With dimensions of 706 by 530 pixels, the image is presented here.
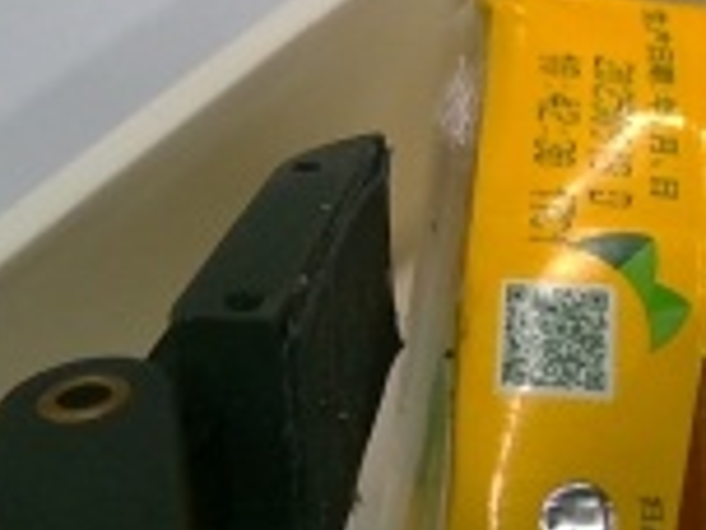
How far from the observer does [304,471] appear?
7.9 centimetres

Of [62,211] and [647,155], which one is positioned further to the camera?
[62,211]

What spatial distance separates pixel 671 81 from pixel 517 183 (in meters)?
0.019

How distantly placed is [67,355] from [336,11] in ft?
0.183

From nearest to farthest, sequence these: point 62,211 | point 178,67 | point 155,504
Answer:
point 155,504 → point 62,211 → point 178,67

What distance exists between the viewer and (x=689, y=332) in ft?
0.274

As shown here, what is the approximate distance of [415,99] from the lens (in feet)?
0.522

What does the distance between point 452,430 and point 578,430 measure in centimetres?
1.0

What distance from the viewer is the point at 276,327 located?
0.075 meters

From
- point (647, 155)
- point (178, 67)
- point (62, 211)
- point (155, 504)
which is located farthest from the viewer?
point (178, 67)

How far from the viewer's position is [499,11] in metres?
0.096

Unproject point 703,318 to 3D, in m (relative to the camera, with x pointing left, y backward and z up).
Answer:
(-0.030, -0.084, -0.005)

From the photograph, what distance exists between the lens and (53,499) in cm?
6.6

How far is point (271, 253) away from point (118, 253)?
52 millimetres

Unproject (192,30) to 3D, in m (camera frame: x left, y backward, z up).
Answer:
(0.033, -0.225, 0.051)

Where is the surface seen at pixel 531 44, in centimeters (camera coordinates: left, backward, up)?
(-1.7, -9.4, 2.1)

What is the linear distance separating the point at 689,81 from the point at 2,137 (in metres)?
0.160

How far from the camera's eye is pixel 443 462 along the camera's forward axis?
0.084 metres

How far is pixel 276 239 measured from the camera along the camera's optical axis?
0.284ft

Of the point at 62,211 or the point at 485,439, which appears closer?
the point at 485,439

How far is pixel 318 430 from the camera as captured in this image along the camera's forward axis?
0.268 feet

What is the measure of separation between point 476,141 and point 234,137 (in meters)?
0.048

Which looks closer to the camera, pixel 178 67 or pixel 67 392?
pixel 67 392
